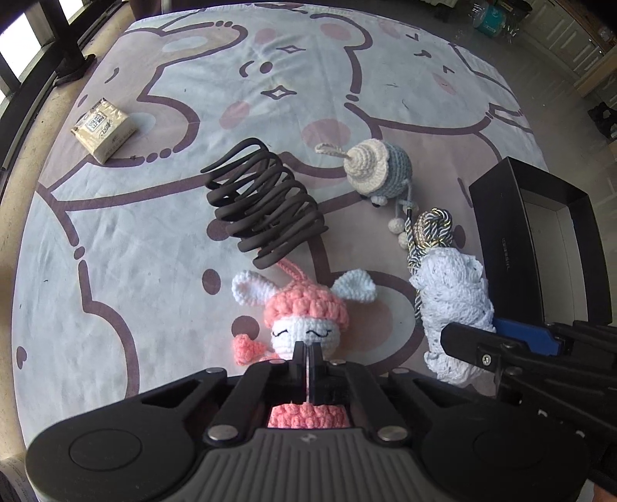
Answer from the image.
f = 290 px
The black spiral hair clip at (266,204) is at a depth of 18.9 cm.
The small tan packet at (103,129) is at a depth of 20.4 cm.
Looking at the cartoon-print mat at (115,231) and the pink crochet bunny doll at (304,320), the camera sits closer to the pink crochet bunny doll.
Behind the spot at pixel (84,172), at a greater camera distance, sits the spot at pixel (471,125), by 8.0 cm.
